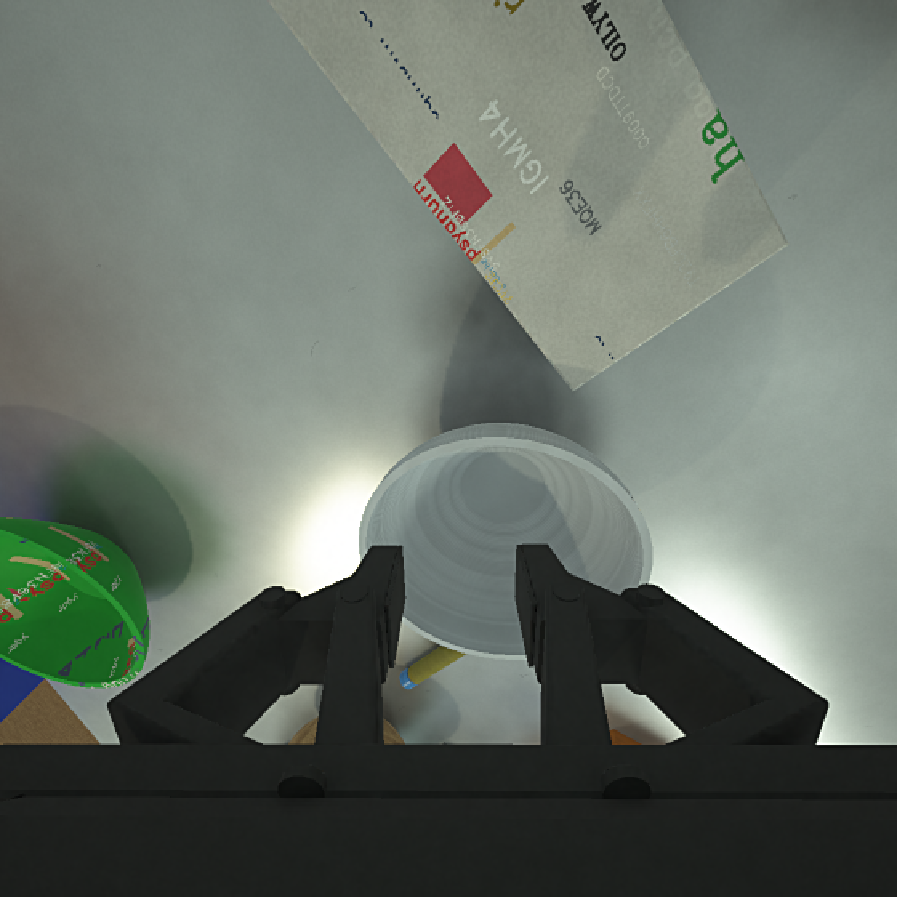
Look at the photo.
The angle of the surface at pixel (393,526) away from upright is 25°.
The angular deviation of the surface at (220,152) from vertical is 90°.
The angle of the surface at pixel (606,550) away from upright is 27°.
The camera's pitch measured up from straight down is 30°.
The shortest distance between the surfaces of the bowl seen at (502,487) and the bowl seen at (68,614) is 14.1 cm.
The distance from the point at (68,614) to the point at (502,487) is 28.3 cm.
